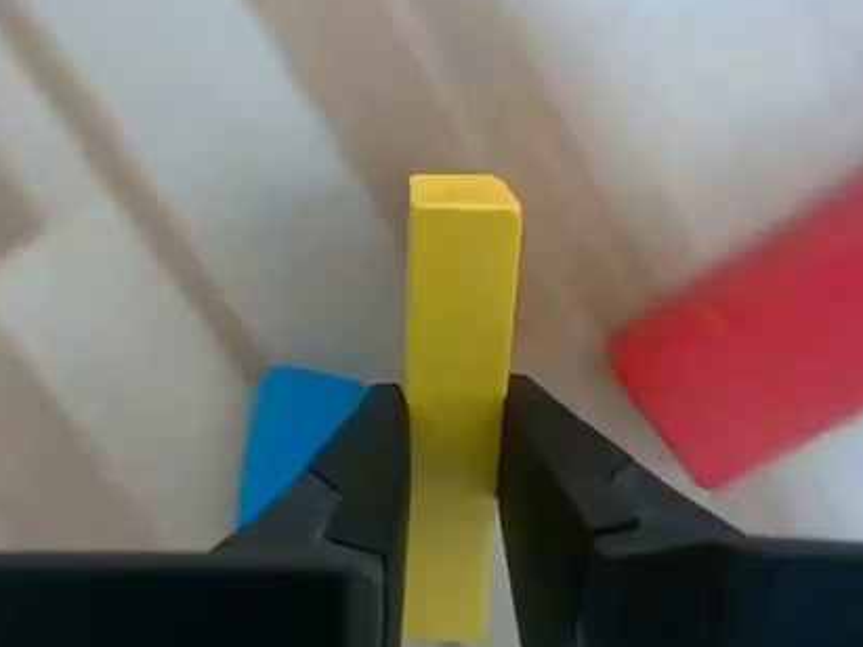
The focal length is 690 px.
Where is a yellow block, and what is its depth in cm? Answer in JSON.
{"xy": [465, 244], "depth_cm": 8.9}
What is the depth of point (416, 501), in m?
0.101
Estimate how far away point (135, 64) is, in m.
0.122
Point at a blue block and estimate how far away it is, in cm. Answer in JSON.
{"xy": [309, 400], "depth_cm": 13.4}
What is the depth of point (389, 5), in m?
0.110
